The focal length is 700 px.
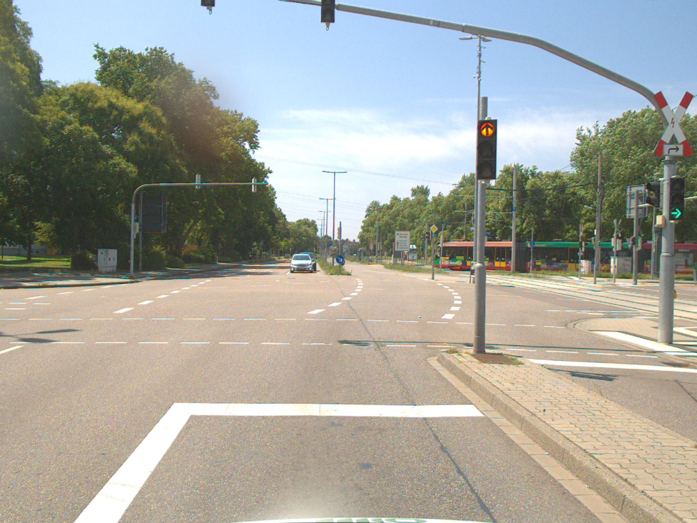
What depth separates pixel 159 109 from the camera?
5174cm

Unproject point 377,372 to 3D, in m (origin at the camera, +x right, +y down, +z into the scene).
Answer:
(0.37, 1.37, 9.10)

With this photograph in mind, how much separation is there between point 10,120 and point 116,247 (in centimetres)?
1106

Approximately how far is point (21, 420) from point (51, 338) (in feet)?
20.9

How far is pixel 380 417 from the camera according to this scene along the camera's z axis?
6.57 meters

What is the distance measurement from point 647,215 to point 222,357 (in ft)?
259

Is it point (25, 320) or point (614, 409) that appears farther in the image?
point (25, 320)

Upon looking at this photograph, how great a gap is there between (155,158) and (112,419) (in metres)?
40.5

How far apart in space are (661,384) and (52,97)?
43984mm

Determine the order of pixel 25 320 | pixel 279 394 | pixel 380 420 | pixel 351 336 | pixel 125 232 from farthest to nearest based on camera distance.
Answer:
pixel 125 232, pixel 25 320, pixel 351 336, pixel 279 394, pixel 380 420

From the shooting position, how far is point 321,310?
1858 cm

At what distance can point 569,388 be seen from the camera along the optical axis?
7.51m

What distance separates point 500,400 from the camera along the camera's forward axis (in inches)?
281

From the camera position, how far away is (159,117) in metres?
46.3

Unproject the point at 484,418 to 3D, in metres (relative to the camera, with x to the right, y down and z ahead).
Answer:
(1.28, 1.41, 6.66)

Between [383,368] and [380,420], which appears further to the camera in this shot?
[383,368]

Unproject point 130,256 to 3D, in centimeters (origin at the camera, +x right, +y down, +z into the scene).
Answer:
(-1548, -36, 4962)

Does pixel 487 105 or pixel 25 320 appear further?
pixel 25 320

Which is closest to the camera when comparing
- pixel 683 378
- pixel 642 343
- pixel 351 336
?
pixel 683 378

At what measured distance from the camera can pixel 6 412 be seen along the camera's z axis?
21.6 ft

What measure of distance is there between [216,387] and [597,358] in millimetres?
6406

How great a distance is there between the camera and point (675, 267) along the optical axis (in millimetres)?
71092

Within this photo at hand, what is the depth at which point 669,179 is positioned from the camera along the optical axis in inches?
3085
